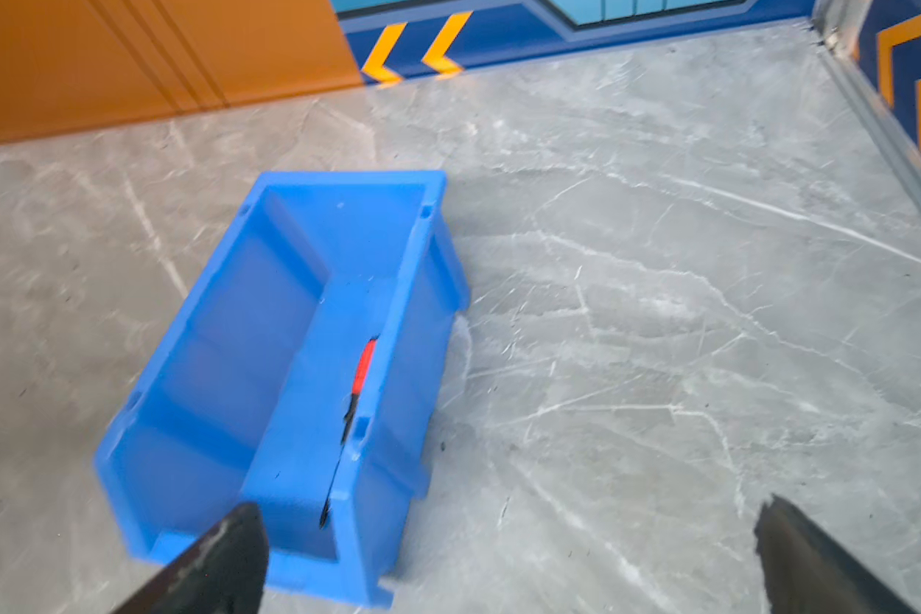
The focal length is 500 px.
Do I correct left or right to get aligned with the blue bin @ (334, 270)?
left
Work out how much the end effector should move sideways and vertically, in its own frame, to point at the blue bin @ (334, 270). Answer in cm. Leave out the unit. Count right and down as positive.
[-15.6, 13.3]
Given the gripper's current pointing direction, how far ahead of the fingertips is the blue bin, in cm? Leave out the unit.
32.5
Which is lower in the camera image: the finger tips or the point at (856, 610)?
the point at (856, 610)
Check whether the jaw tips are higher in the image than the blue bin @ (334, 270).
no
